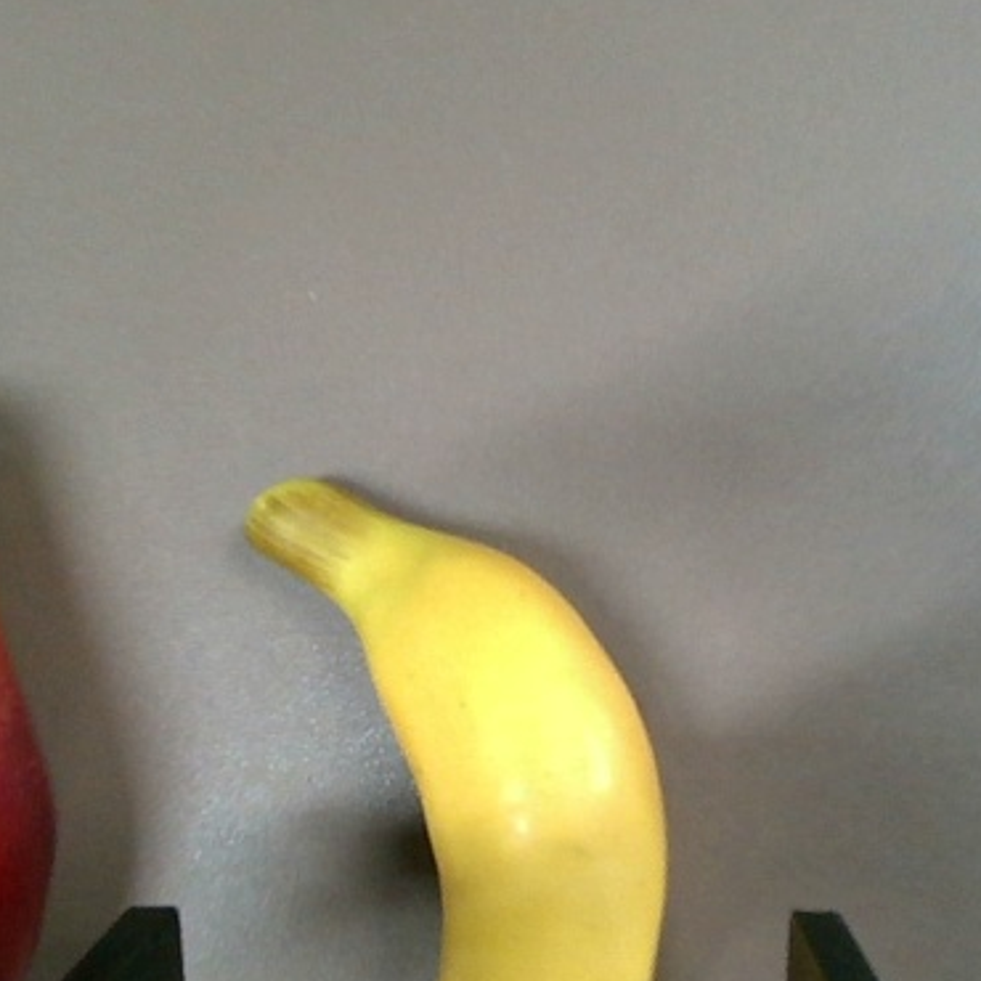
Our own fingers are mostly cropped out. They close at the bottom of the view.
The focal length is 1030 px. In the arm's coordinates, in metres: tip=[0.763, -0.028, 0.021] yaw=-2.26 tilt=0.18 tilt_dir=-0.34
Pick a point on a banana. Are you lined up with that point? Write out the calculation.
Banana: at (520, 733)
Where the gripper would land: (484, 967)
Gap right in the image ≈ 0.008 m
Gap up in the image ≈ 0.038 m
Image right, in the arm's axes = (cos(yaw), sin(yaw)) = (cos(-2.26), sin(-2.26)) = (-0.636, -0.772)
Image up, in the arm's axes = (-sin(yaw), cos(yaw)) = (0.772, -0.636)
Move = gap right · image right + gap up · image up = 0.008 · (-0.636, -0.772) + 0.038 · (0.772, -0.636) = (0.024, -0.030) m
Goal = tip + move = (0.763, -0.028) + (0.024, -0.030) = (0.787, -0.058) m
Length of the move = √(0.024² + (-0.030)²) = 0.038 m
Lined up (within 0.02 m)? 0.038 ≥ 0.02, so no
